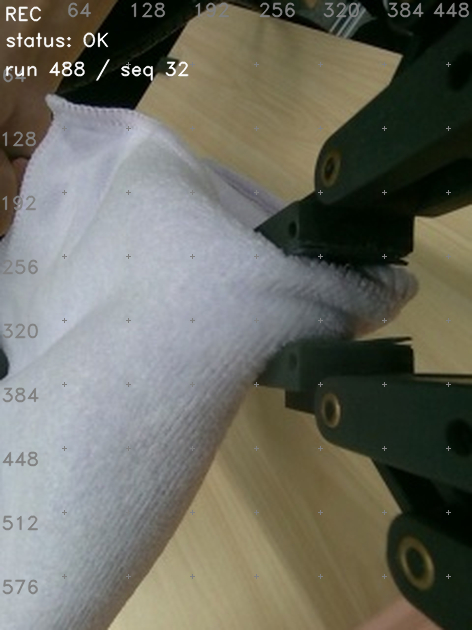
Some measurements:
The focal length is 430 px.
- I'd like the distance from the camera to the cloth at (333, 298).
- It's 88 mm away.
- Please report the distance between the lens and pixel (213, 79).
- I'd estimate 475 mm.
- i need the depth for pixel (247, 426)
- About 308 mm.
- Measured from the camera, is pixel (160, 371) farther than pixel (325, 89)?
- nope
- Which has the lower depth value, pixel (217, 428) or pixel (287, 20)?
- The nearer one is pixel (217, 428).
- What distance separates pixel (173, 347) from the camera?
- 87 mm, roughly.
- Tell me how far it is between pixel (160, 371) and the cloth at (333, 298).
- It comes to 38 mm.
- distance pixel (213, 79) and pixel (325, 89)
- roughly 162 mm
